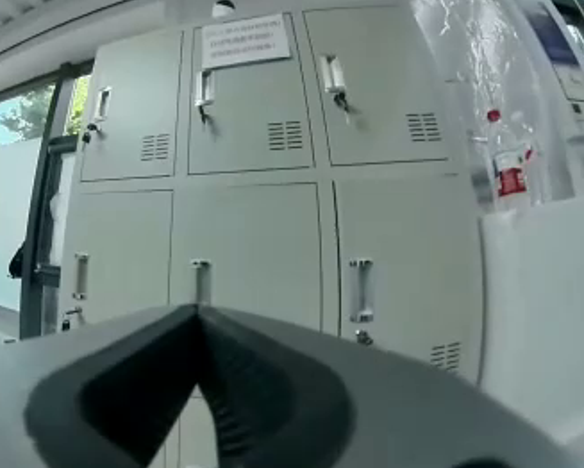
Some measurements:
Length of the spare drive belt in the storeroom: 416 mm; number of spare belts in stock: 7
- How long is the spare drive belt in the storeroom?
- The spare drive belt is 416 mm long.
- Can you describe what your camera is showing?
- Your gripper is in front of a bank of pale grey lockers with handles and keys, with a paper notice at the top, a window on the left and a clear bottle with a red label on the right.
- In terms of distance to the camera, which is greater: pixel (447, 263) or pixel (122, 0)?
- pixel (122, 0)
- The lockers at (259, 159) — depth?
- 52.7 cm
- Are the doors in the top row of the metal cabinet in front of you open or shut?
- The doors in the top row are shut.
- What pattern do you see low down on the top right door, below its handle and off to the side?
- Rows of short horizontal vent slots
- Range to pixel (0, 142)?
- 122.0 cm
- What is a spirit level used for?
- A spirit level is used to check whether a surface is perfectly horizontal or vertical.
